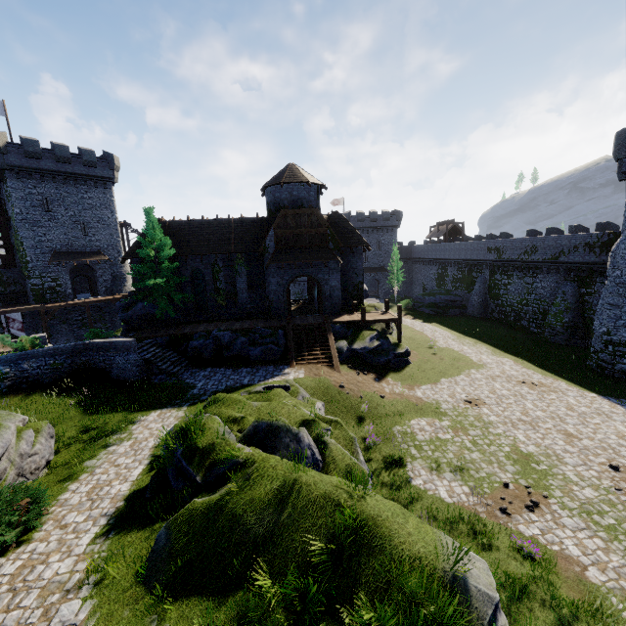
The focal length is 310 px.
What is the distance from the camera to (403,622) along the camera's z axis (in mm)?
5633

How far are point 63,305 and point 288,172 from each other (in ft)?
92.2

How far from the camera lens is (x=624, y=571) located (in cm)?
905

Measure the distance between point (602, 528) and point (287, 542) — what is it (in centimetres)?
1107

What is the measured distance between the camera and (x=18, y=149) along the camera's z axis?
32.0 m

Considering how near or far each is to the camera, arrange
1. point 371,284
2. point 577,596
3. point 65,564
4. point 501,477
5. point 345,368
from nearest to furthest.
point 65,564
point 577,596
point 501,477
point 345,368
point 371,284

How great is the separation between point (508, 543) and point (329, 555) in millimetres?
7146

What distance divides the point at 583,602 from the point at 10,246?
51235 mm

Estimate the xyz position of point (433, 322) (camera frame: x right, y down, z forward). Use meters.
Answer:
(15.73, 1.21, 40.75)

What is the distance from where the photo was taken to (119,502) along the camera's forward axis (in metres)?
9.30

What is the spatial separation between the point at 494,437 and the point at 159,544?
49.8 feet

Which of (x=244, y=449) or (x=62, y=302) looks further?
(x=62, y=302)

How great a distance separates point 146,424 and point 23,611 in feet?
27.4

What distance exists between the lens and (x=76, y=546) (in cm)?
779

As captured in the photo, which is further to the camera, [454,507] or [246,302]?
[246,302]

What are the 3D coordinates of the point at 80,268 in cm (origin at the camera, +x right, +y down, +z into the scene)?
(-2820, -540, 3800)

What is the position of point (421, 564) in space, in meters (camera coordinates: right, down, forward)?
(2.15, 5.01, 6.22)

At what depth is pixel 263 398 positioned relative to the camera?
1600 centimetres

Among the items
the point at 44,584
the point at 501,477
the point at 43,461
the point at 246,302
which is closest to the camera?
the point at 44,584

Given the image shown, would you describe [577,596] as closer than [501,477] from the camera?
Yes

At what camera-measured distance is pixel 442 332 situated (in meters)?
35.7

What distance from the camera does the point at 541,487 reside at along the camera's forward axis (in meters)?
12.3

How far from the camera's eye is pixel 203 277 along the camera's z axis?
28641 mm
